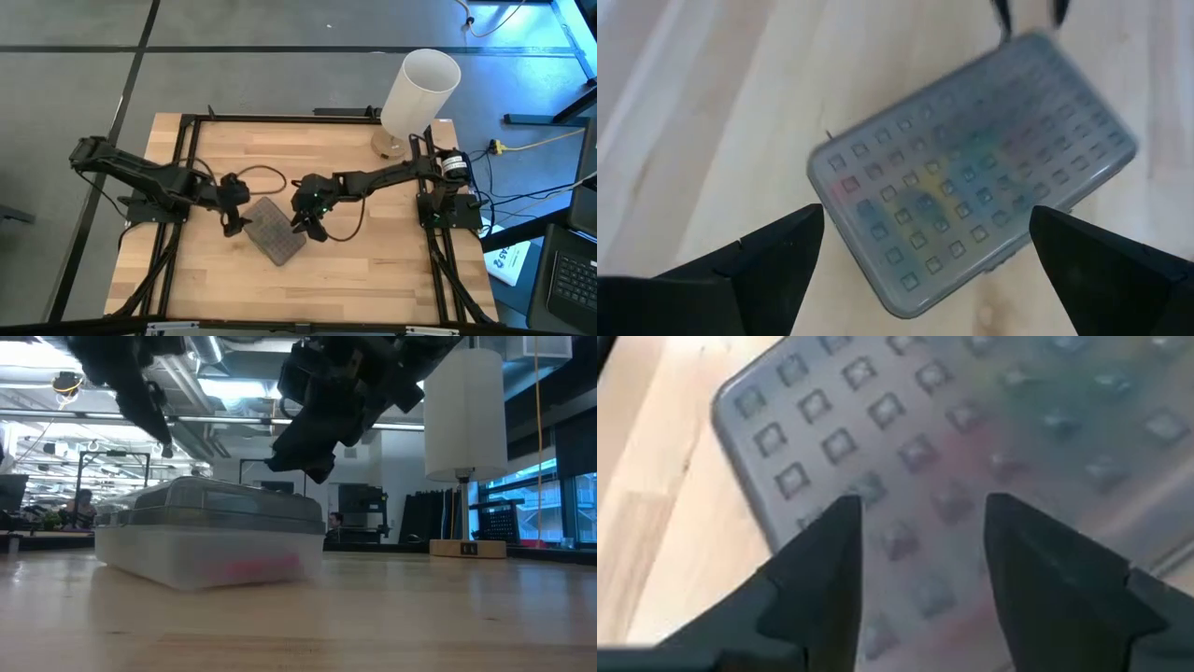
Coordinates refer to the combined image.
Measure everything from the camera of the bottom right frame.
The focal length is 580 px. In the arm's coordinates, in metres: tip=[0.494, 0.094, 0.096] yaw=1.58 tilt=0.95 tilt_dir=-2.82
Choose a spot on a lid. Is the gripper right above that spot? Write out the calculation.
Lid: at (1110, 340)
Spot straight below the gripper: (976, 569)
Error right in the picture ~ 0.041 m
Error up in the picture ~ 0.055 m
Picture right, in the arm's axes = (cos(yaw), sin(yaw)) = (cos(1.58), sin(1.58)) = (-0.009, 1.000)
Picture up, in the arm's axes = (-sin(yaw), cos(yaw)) = (-1.000, -0.009)
Move = error right * picture right + error up * picture up = 0.041 * (-0.009, 1.000) + 0.055 * (-1.000, -0.009) = (-0.055, 0.041) m
New position = tip + move = (0.494, 0.094) + (-0.055, 0.041) = (0.439, 0.135) m
Length of the move = sqrt((-0.055)**2 + 0.041**2) = 0.069 m
Lined up (within 0.02 m)? 0.069 >= 0.02, so no
